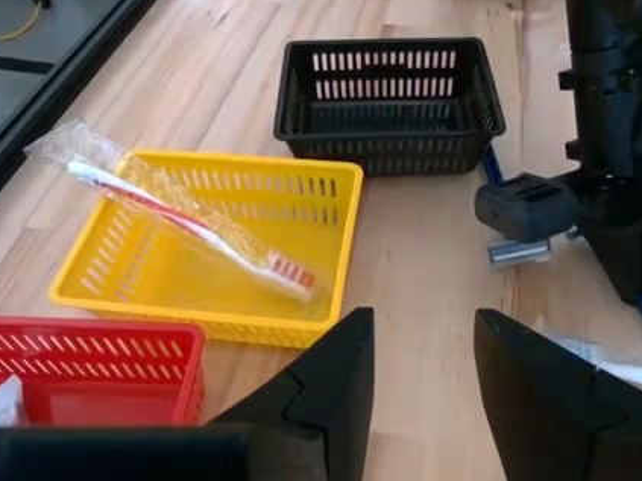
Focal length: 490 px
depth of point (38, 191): 395mm
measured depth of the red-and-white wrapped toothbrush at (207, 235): 305mm
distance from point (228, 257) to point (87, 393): 109mm
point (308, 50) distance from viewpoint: 396mm
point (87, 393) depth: 294mm
